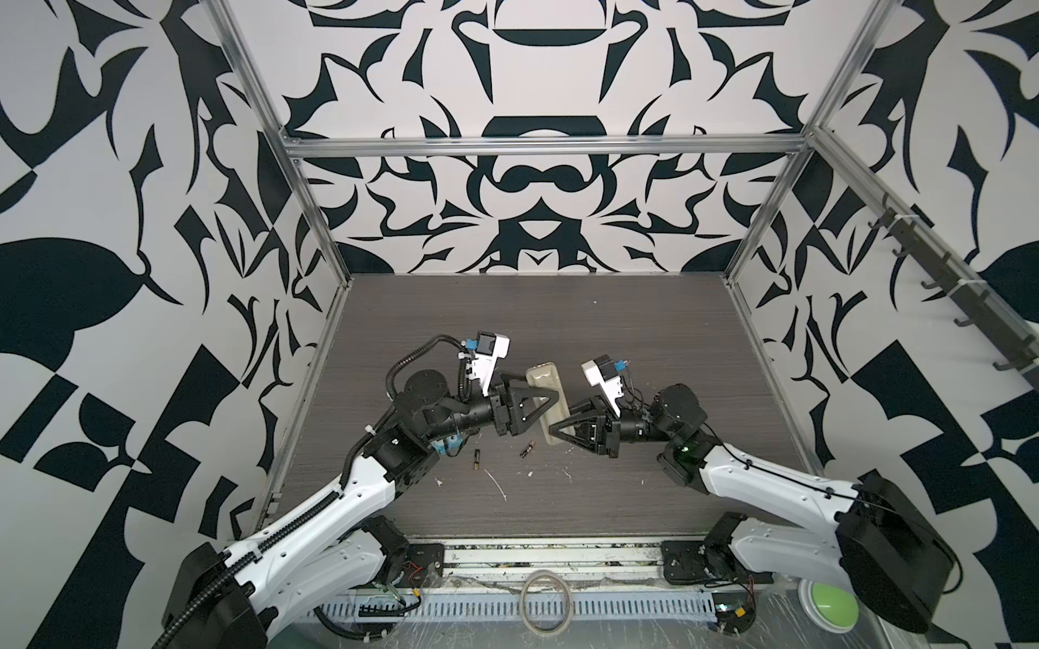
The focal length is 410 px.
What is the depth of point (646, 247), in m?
1.209
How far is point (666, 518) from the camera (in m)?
0.808
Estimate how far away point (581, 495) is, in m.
0.839
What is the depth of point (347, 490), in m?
0.501
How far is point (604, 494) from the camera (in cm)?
83.9
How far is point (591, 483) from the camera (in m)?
0.854
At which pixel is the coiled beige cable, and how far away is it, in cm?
(546, 571), 76.8 cm
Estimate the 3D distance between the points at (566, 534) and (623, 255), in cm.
77.5
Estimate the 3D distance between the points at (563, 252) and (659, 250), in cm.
28.4
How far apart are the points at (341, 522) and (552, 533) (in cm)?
44.3
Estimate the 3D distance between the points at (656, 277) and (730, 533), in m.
0.767
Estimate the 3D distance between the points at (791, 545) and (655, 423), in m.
0.232
